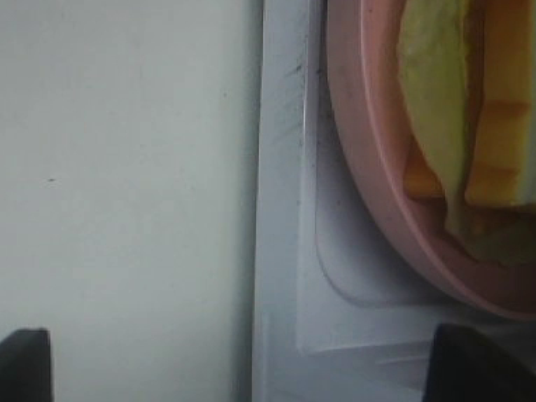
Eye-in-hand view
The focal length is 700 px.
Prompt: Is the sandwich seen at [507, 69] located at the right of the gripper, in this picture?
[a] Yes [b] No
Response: [a]

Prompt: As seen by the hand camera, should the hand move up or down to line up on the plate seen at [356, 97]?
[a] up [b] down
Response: [a]

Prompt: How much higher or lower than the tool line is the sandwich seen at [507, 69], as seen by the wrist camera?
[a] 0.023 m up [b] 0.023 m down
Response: [a]

